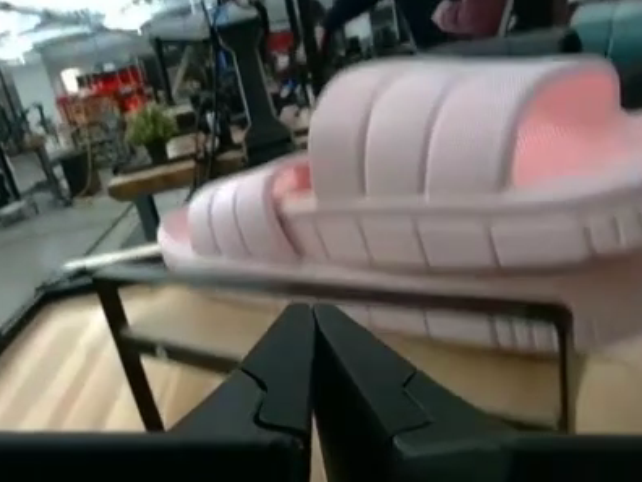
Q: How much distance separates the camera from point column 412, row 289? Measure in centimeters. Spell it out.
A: eighteen centimetres
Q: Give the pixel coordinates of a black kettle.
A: not in frame
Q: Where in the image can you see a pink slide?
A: column 480, row 169
